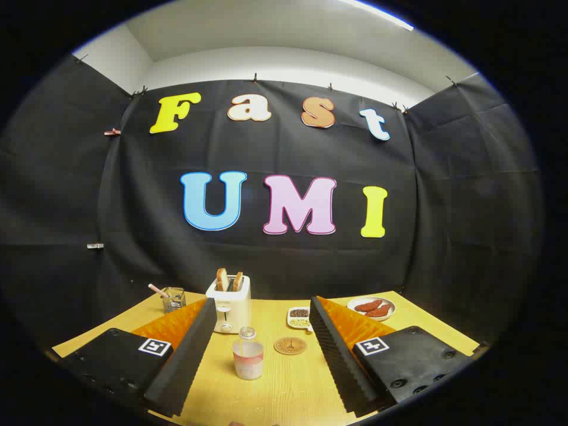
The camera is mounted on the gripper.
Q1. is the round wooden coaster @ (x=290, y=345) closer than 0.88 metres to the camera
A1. Yes

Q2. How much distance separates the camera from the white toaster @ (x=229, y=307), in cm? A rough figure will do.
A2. About 44 centimetres from the camera.

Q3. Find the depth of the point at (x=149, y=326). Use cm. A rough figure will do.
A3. It's about 7 centimetres away.

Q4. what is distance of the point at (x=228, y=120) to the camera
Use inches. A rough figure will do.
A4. Estimated at 35 inches.

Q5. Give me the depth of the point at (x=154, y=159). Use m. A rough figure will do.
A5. 0.79 metres, roughly.

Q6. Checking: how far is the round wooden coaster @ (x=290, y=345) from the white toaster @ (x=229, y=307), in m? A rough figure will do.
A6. I'd say 0.21 metres.

